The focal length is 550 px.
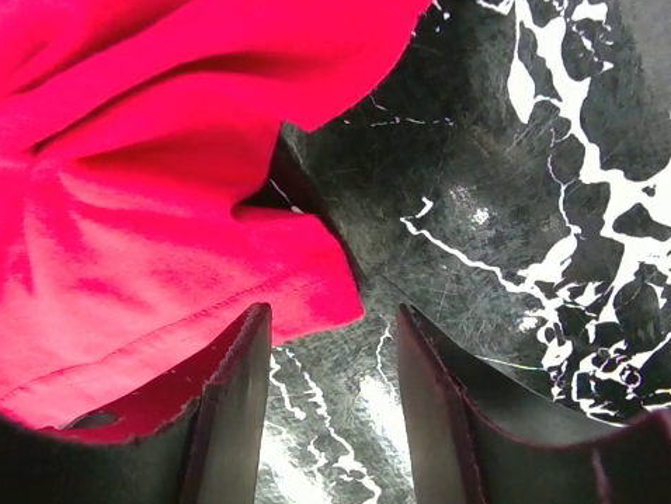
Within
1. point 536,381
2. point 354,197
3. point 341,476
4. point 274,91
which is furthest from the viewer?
point 341,476

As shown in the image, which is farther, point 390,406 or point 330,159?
point 390,406

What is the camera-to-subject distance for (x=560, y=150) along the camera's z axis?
5.78 inches

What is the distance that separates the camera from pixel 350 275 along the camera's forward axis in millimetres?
168

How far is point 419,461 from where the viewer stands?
0.373ft

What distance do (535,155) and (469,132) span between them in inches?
0.76

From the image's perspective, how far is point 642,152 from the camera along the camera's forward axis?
0.478ft

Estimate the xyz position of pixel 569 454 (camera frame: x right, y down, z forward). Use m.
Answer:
(0.018, 0.016, 0.043)

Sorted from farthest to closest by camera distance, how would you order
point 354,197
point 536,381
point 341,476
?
point 341,476
point 536,381
point 354,197

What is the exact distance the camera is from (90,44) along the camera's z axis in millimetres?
135

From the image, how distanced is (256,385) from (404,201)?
0.221 ft

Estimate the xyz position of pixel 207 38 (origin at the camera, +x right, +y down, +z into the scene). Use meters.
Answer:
(-0.030, -0.050, 0.128)

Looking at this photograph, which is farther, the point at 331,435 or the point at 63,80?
the point at 331,435

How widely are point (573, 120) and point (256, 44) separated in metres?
0.08

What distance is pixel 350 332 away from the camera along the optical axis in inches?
7.14

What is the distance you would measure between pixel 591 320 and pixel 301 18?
12.7 centimetres

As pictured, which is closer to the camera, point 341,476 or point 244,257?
point 244,257

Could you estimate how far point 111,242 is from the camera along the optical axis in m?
0.16

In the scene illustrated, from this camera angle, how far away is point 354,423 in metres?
0.20

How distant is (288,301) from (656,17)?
0.404 feet

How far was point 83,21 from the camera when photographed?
130mm

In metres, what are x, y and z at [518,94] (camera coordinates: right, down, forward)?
(0.047, -0.040, 0.140)
